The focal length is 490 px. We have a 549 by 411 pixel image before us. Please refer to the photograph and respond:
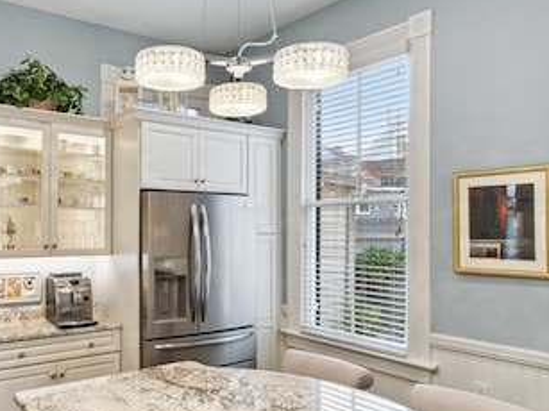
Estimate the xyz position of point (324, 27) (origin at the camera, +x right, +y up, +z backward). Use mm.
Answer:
(328, 1293, -3752)

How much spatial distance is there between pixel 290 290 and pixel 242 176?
974 millimetres

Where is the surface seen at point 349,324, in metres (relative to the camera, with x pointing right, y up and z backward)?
(0.49, -0.83, -3.58)

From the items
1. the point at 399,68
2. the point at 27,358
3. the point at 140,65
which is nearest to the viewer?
the point at 140,65

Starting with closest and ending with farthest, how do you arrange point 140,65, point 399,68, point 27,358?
point 140,65 < point 27,358 < point 399,68

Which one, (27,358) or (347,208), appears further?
(347,208)

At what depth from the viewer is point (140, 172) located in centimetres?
319

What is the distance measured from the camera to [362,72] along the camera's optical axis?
3.54m

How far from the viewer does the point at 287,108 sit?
4058mm

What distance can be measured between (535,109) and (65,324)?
2988 mm

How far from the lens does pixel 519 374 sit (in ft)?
9.07

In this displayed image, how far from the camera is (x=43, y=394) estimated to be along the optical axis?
1692mm

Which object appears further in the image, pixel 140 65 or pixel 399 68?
pixel 399 68

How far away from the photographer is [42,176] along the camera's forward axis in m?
3.14

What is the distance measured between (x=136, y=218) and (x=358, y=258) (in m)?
1.55

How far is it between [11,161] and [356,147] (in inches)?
93.8

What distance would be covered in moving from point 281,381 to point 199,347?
1.46 m

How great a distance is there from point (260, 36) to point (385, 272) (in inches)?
86.9

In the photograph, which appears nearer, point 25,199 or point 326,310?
point 25,199

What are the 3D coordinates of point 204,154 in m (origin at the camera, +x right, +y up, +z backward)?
(-0.53, 0.37, -3.57)

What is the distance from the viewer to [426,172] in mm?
3160

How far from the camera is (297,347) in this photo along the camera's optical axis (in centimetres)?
387

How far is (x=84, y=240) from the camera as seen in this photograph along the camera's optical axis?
11.2ft
